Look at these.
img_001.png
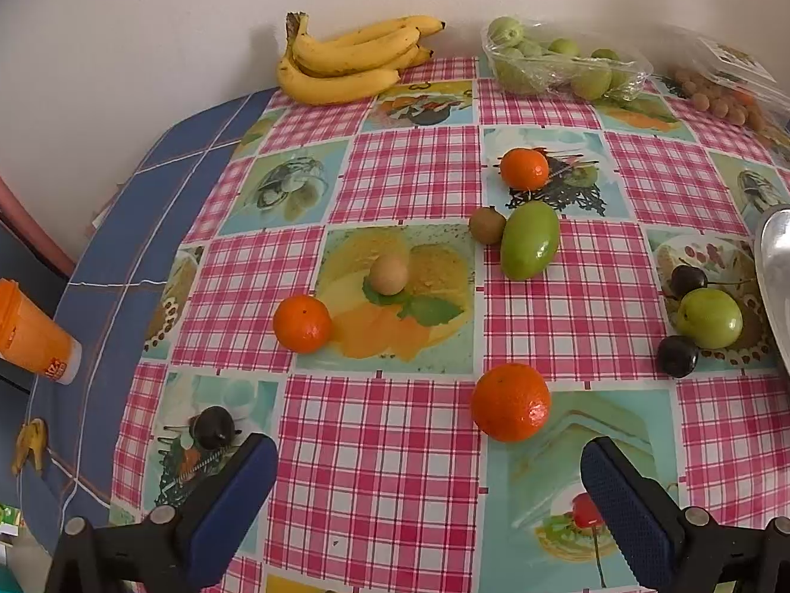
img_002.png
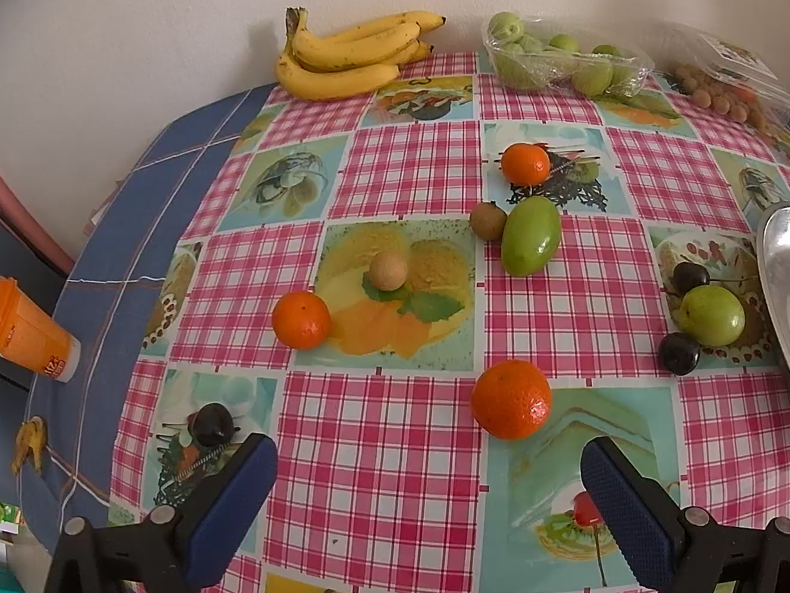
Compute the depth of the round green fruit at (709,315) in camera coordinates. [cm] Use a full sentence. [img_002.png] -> Looking through the camera, the round green fruit at (709,315) is about 16.6 centimetres away.
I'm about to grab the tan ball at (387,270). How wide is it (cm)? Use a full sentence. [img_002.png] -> Side to side, the width of the tan ball at (387,270) is about 2.5 centimetres.
